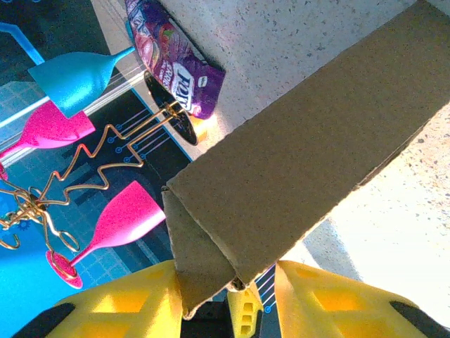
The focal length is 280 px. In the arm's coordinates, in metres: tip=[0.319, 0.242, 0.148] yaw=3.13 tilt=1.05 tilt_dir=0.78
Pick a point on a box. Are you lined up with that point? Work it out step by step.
Box: pixel (316, 155)
Going straight down, the gripper lands: right of the image
Error right in the image ≈ -0.008 m
Error up in the image ≈ 0.020 m
Image right, in the arm's axes = (cos(yaw), sin(yaw)) = (cos(3.13), sin(3.13)) = (-1.000, 0.012)
Image up, in the arm's axes = (-sin(yaw), cos(yaw)) = (-0.012, -1.000)
Move = error right × image right + error up × image up = -0.008 × (-1.000, 0.012) + 0.020 × (-0.012, -1.000) = (0.008, -0.020) m
New position = tip + move = (0.319, 0.242) + (0.008, -0.020) = (0.327, 0.222) m
Length of the move = √(0.008² + (-0.020)²) = 0.022 m
Lined up (within 0.02 m)? 0.022 ≥ 0.02, so no
